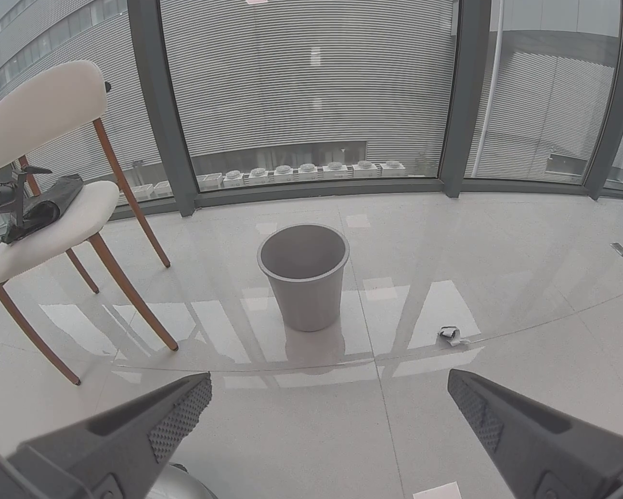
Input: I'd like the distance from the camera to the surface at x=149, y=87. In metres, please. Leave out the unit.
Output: 0.863
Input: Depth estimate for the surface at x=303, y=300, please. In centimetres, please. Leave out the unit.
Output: 59.7
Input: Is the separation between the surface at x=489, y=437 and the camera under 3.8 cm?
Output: No.
